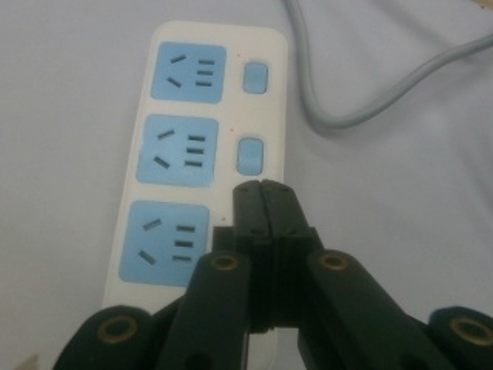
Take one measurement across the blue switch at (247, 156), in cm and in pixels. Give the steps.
Physical size ≈ 1.1 cm
Edges: (238, 156), (262, 156)
Size in pixels = 262 − 238 = 24 px
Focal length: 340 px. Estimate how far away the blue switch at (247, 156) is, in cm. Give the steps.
Distance from the camera = focal length × physical size / size in pixels = 340 × 1.1 / 24 = 15.6 cm
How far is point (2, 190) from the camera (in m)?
0.175
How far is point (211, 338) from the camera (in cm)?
5.2
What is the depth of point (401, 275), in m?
0.166
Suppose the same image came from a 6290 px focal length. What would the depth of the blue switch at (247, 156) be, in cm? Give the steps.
Distance from the camera = focal length × physical size / size in pixels = 6290 × 1.1 / 24 = 288.3 cm
